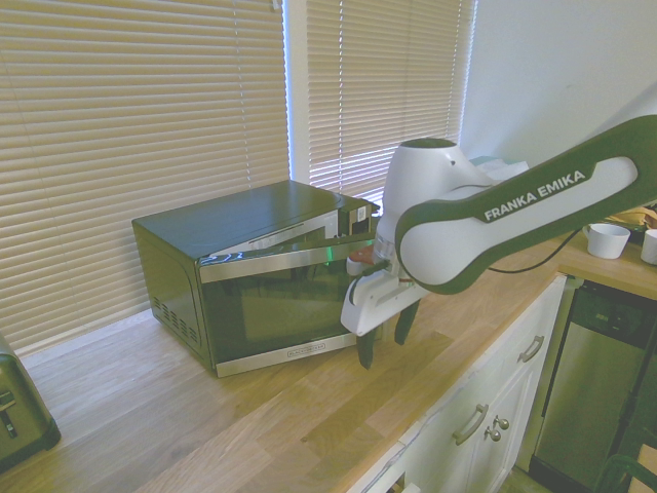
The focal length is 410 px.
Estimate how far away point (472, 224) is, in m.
0.38
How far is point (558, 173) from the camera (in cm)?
32.9
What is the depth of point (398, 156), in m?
0.50
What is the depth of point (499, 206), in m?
0.36
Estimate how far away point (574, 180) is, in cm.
32.4
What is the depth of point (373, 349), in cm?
61.8
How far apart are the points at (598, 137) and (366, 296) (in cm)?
30.2
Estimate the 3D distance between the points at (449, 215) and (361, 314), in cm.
20.2
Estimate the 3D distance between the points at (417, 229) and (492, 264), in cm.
7.7
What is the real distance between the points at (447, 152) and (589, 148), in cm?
17.4
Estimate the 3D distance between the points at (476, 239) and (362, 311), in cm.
20.3
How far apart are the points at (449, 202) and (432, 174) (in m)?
0.09
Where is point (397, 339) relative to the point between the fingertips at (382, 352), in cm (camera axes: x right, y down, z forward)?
2.9, -1.7, 2.2
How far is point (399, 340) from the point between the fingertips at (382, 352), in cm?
4.1
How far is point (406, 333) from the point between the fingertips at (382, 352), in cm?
5.0
